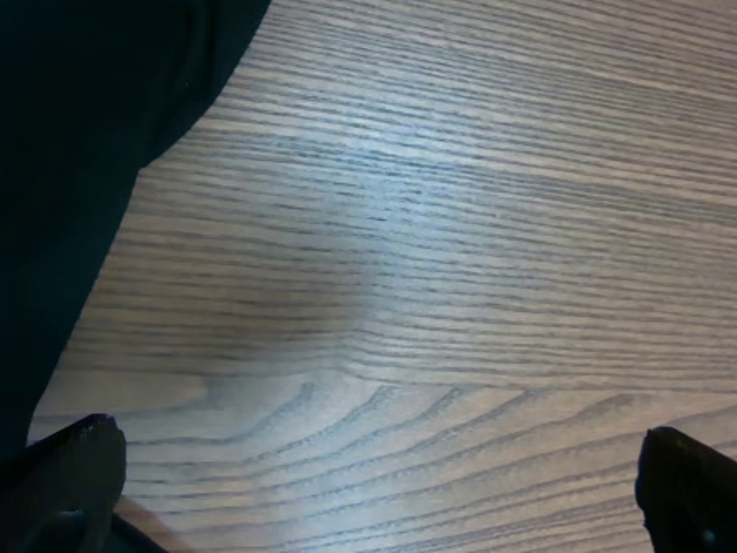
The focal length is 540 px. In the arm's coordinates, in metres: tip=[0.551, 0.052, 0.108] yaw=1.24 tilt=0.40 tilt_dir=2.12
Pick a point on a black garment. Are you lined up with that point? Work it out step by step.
Black garment: pixel (45, 62)
Where the gripper would land: (306, 299)
Gap right in the image ≈ -0.078 m
Gap up in the image ≈ 0.079 m
Image right, in the arm's axes = (cos(yaw), sin(yaw)) = (cos(1.24), sin(1.24)) = (0.325, 0.946)
Image up, in the arm's axes = (-sin(yaw), cos(yaw)) = (-0.946, 0.325)
Move = gap right × image right + gap up × image up = -0.078 × (0.325, 0.946) + 0.079 × (-0.946, 0.325) = (-0.100, -0.048) m
Target = tip + move = (0.551, 0.052) + (-0.100, -0.048) = (0.451, 0.004) m
Length of the move = √((-0.100)² + (-0.048)²) = 0.111 m
Lined up (within 0.02 m)? 0.111 ≥ 0.02, so no
